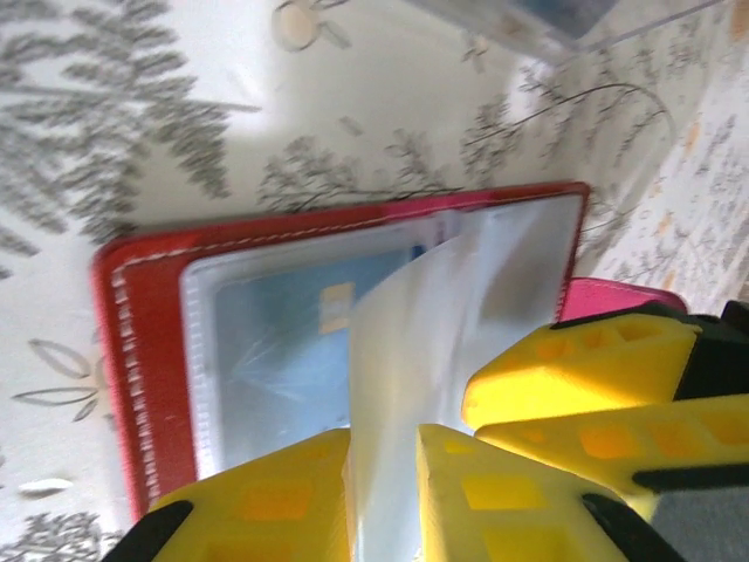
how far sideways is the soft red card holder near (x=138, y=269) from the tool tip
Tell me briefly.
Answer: It comes to 0.041 m left.
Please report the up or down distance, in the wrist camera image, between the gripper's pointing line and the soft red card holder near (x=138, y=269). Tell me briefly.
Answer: Looks like 0.041 m up.
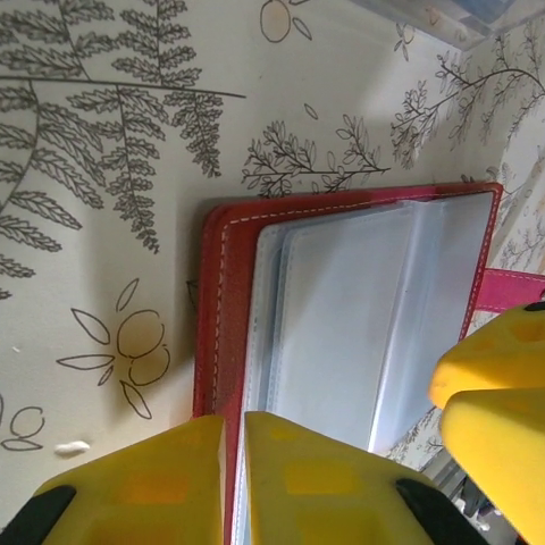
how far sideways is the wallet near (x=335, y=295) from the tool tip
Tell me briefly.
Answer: It comes to 0.028 m right.
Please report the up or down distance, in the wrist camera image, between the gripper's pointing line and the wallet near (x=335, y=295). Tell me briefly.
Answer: Looks like 0.013 m up.
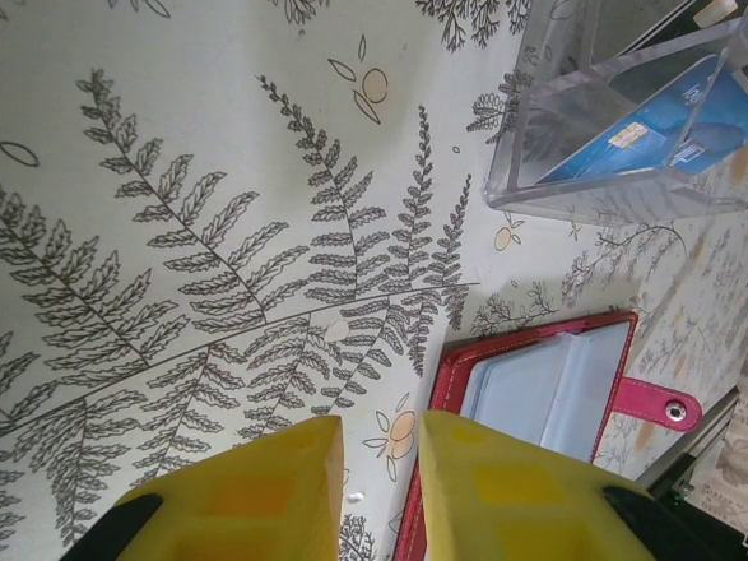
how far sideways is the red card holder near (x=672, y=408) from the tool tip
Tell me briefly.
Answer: It comes to 0.160 m right.
